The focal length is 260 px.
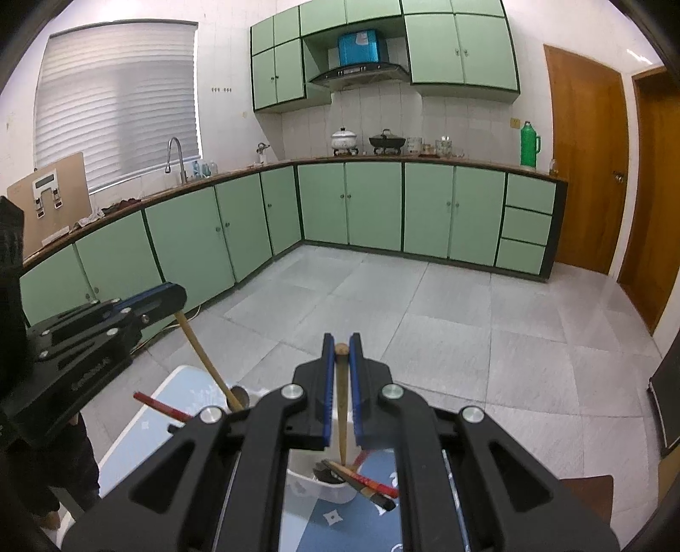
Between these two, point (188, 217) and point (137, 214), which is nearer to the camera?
point (137, 214)

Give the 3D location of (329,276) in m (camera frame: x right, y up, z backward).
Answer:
(-0.081, 0.015, -1.854)

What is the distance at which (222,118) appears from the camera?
1859mm

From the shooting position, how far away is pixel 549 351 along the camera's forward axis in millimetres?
991

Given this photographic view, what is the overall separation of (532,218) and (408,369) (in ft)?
4.396

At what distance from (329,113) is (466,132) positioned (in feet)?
4.420

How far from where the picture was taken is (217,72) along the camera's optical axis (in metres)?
1.607

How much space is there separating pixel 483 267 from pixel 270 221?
5.549 ft

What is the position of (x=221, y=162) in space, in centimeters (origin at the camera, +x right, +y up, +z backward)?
(-107.3, 103.9, -200.5)

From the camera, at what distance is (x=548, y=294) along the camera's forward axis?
1.415 m

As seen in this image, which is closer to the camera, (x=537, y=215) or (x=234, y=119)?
(x=537, y=215)

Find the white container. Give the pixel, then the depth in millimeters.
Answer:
(327, 488), 178 millimeters

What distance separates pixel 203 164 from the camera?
1.797 metres

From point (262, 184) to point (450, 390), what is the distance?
1.799m

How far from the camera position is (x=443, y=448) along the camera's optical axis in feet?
0.209

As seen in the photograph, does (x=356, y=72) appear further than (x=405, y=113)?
No

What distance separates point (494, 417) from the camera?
2.542 ft

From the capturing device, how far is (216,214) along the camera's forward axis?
148.7 cm
